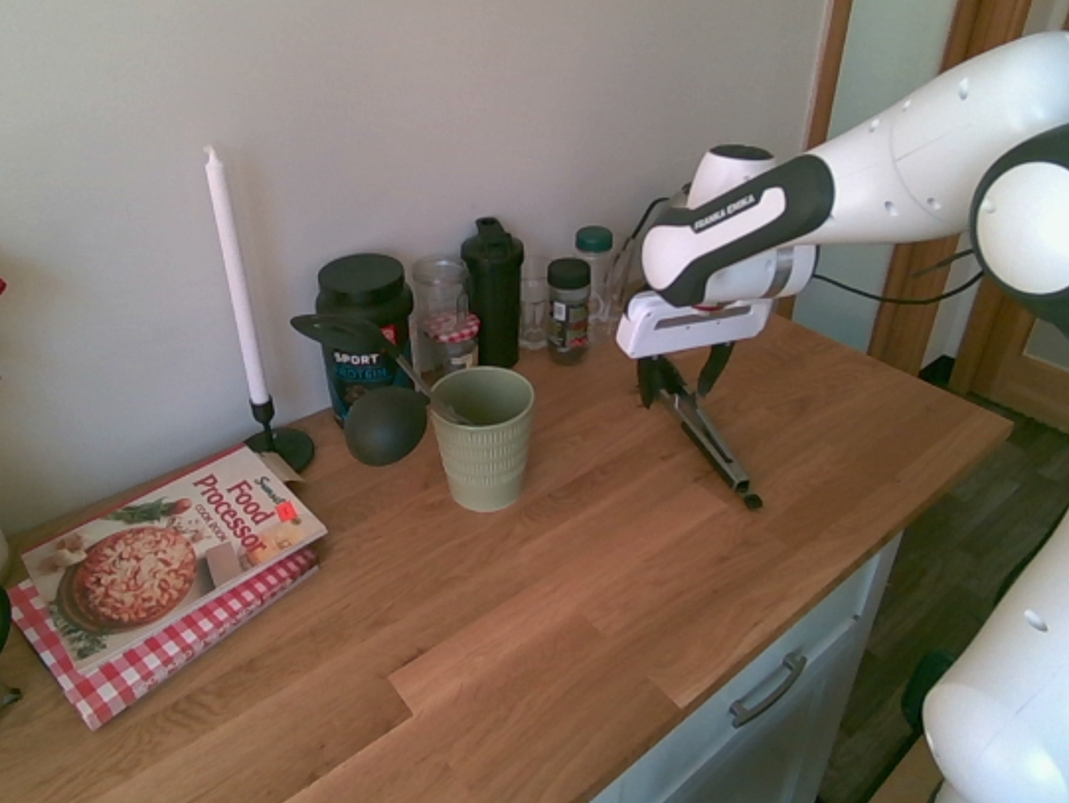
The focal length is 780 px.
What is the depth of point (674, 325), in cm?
92.8
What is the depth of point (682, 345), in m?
0.95
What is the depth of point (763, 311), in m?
0.96
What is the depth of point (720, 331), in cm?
95.9
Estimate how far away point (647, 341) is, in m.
0.92
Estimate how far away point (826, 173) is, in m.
0.59
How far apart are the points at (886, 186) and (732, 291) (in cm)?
22.2
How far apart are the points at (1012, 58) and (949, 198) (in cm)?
9.3
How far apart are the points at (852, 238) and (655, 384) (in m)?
0.41
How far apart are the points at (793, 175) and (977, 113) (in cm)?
14.2
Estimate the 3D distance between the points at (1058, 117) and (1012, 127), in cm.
2.3
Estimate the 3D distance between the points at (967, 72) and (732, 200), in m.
0.20
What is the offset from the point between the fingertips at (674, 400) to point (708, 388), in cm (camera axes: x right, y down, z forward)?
4.3, -1.6, -0.5
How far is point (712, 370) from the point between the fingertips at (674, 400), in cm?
6.3
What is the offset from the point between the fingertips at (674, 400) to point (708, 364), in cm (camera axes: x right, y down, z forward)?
4.1, -4.8, -1.2
